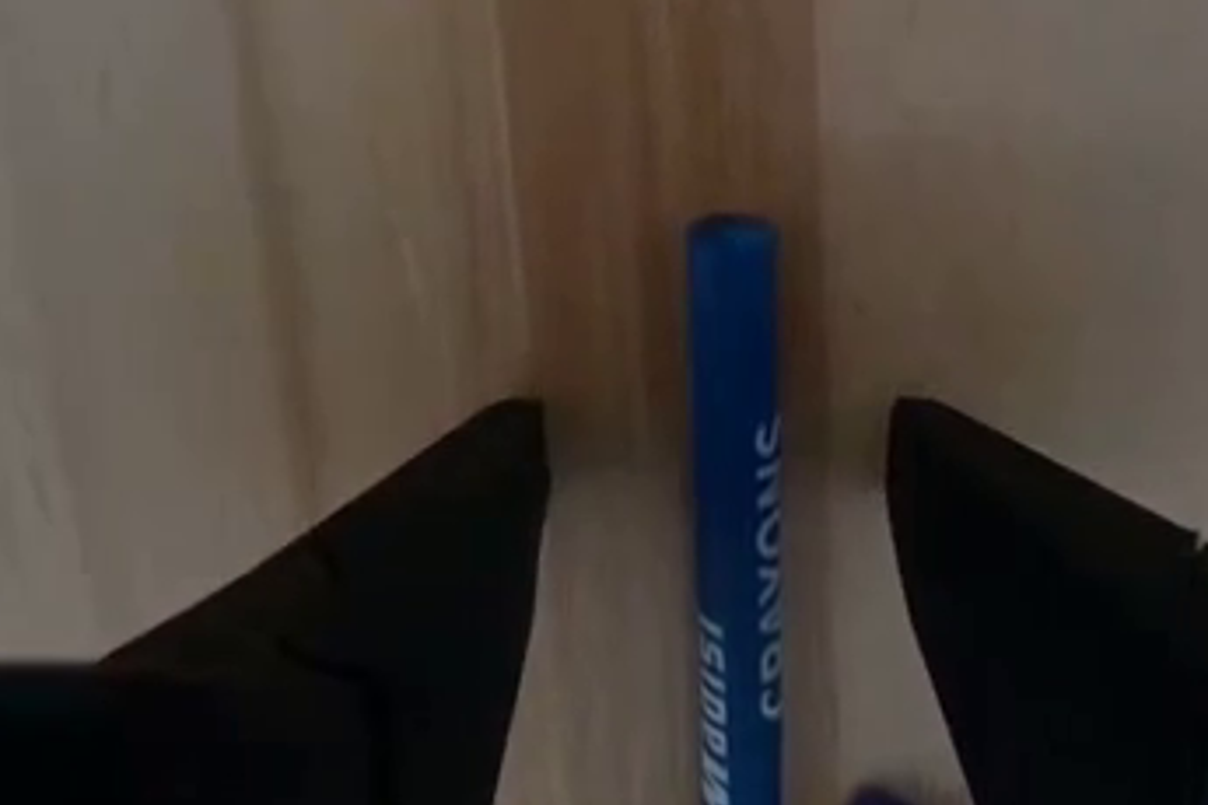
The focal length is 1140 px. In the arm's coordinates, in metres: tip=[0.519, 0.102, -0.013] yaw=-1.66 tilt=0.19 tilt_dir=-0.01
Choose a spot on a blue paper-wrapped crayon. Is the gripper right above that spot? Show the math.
Blue paper-wrapped crayon: pixel (737, 495)
Where the gripper would land: (735, 459)
Offset right in the image ≈ -0.001 m
Offset up in the image ≈ 0.000 m
Image right, in the arm's axes = (cos(yaw), sin(yaw)) = (cos(-1.66), sin(-1.66)) = (-0.089, -0.996)
Image up, in the arm's axes = (-sin(yaw), cos(yaw)) = (0.996, -0.089)
Move = offset right × image right + offset up × image up = -0.001 × (-0.089, -0.996) + 0.000 × (0.996, -0.089) = (0.000, 0.001) m
New position = tip + move = (0.519, 0.102) + (0.000, 0.001) = (0.519, 0.103) m
Length of the move = √(0.000² + 0.001²) = 0.001 m
Lined up (within 0.02 m)? 0.001 < 0.02, so yes
